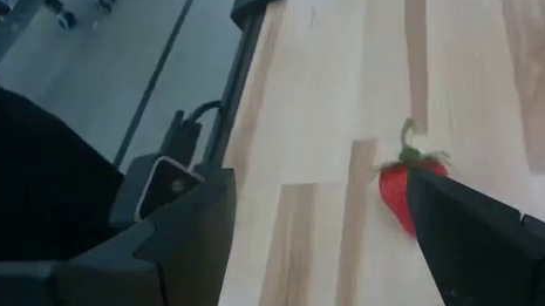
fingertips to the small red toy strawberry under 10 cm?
Yes
